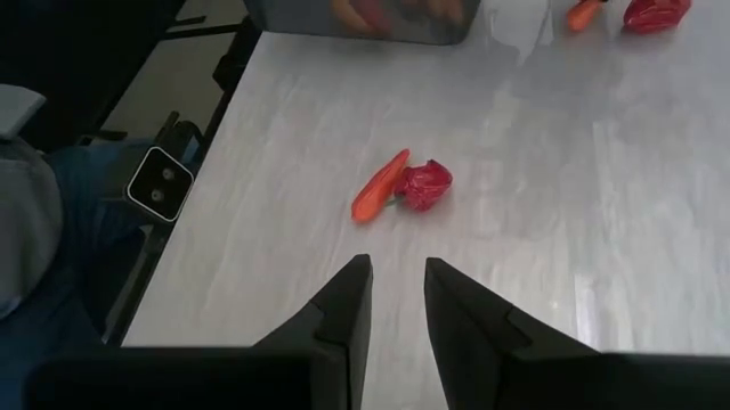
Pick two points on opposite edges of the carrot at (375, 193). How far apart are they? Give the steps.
Real size ≈ 5.8 cm
Edge pixels: (355, 221), (408, 150)
Apparent size = √((408 - 355)² + (221 - 150)²) = 89 px
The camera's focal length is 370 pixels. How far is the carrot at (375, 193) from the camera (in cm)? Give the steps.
Distance = focal length × real size / apparent size = 370 × 5.8 / 89 = 24.1 cm
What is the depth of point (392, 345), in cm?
19.4
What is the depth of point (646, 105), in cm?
22.6
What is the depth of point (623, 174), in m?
0.209
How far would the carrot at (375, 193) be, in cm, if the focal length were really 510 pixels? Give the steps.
Distance = focal length × real size / apparent size = 510 × 5.8 / 89 = 33.2 cm
